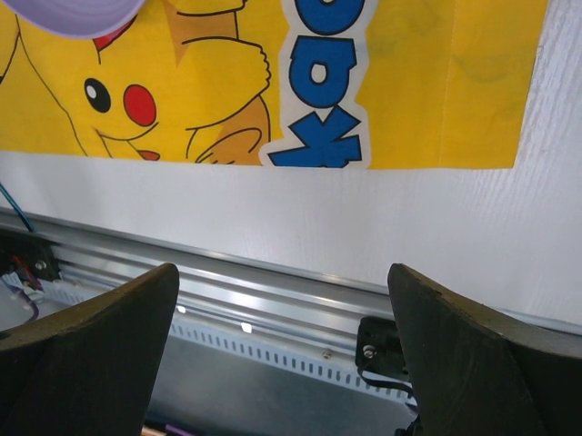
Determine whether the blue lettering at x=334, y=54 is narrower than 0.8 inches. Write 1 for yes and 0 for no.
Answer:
0
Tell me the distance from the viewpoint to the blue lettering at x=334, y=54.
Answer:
Somewhere near 9.0 inches.
